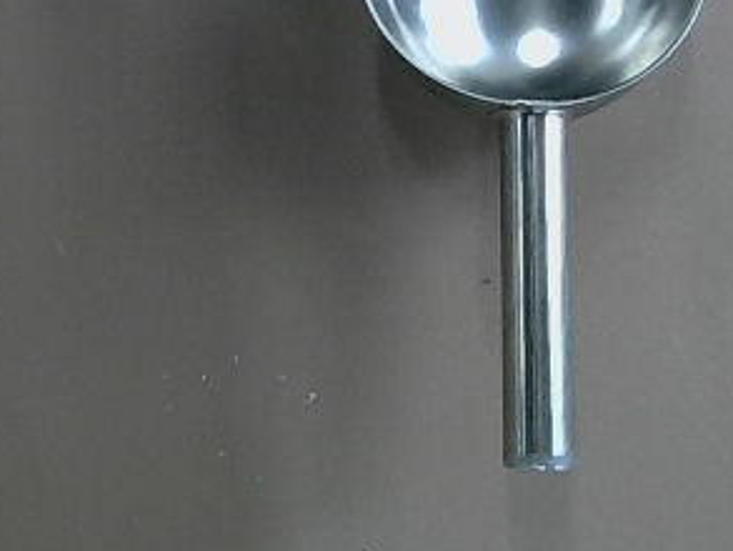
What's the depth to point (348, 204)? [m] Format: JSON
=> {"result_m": 0.355}
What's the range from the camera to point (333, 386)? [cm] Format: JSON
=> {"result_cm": 35.5}
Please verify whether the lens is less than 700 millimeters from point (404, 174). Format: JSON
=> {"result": true}
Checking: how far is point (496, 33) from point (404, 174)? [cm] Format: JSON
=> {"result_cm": 5.3}
